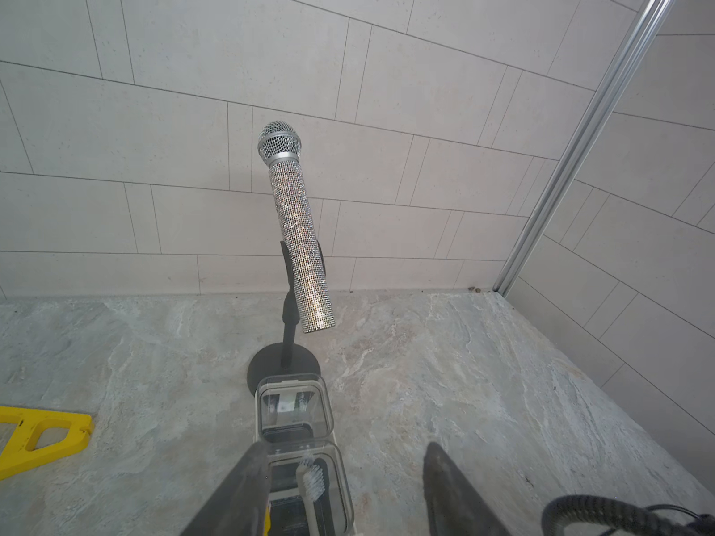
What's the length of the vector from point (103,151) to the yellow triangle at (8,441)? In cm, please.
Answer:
About 35.9 centimetres, straight-line.
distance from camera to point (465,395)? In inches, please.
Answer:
Point (465,395) sits about 19.8 inches away.
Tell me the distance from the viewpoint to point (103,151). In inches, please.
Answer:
Maybe 16.9 inches.
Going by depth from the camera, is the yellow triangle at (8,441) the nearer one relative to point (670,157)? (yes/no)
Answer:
yes
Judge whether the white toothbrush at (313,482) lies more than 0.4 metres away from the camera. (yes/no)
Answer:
no
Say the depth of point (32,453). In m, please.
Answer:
Roughly 0.293 metres from the viewpoint.
